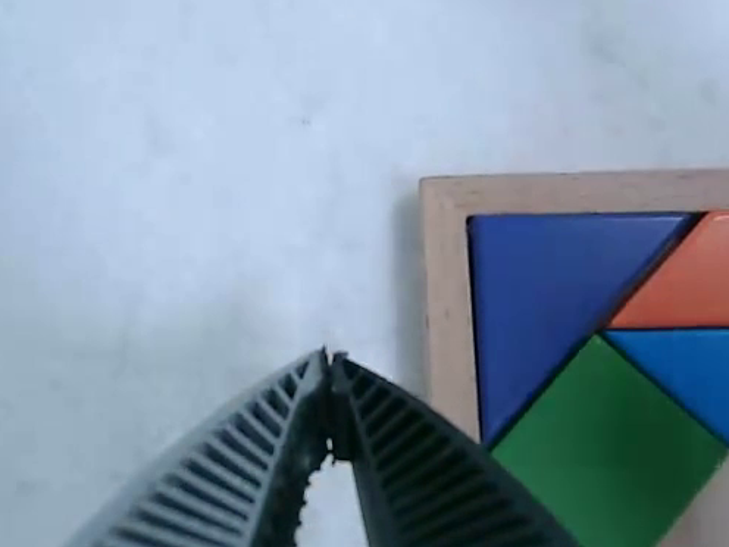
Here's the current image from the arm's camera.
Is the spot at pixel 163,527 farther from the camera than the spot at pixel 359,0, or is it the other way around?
Comparing the spot at pixel 163,527 with the spot at pixel 359,0, the object at greater depth is the spot at pixel 359,0.
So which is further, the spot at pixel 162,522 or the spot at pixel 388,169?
Out of the spot at pixel 162,522 and the spot at pixel 388,169, the one further from the camera is the spot at pixel 388,169.
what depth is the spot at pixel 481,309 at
The estimated depth of the spot at pixel 481,309 from the camera is 144 millimetres.
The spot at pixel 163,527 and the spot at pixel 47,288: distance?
Taking depth into account, the spot at pixel 163,527 and the spot at pixel 47,288 are 88 millimetres apart.
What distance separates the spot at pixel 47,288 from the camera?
The spot at pixel 47,288 lies at roughly 155 millimetres from the camera.
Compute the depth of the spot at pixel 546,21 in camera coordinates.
The estimated depth of the spot at pixel 546,21 from the camera is 162 millimetres.
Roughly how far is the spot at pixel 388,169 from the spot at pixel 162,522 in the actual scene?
Measured point to point, the spot at pixel 388,169 and the spot at pixel 162,522 are 96 millimetres apart.
